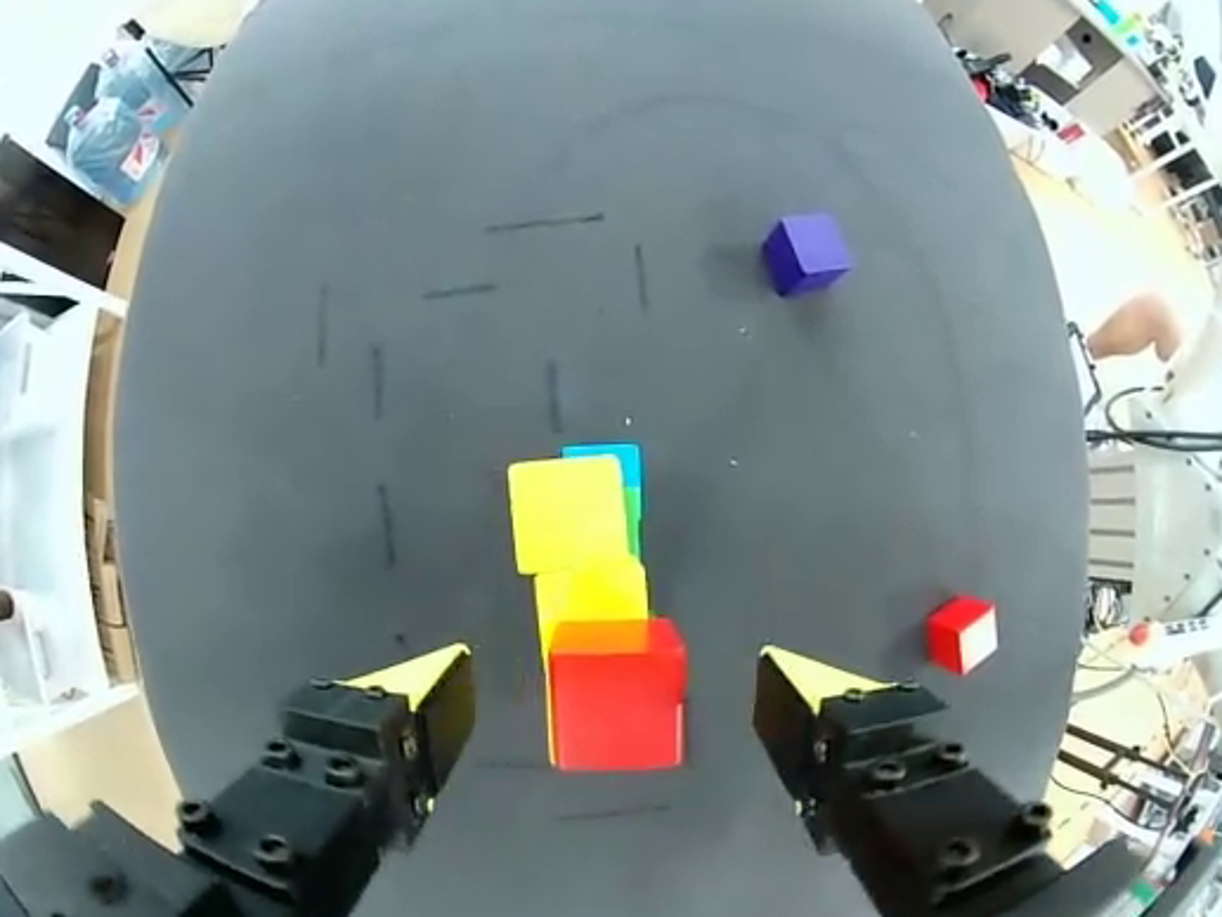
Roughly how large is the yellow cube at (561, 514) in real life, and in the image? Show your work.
Physical size ≈ 3.0 cm
Opposite edges: (511, 520), (621, 507)
Size in the image = sqrt((621 - 511)^2 + (520 - 507)^2) = 111 px
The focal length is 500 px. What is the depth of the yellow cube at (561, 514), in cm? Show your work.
Depth = focal length * physical size / size in the image = 500 * 3.0 / 111 = 13.5 cm
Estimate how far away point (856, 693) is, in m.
0.078
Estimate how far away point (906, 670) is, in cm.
22.8
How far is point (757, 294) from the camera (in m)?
0.232
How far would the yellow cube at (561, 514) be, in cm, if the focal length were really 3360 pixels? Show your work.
Depth = focal length * physical size / size in the image = 3360 * 3.0 / 111 = 90.8 cm
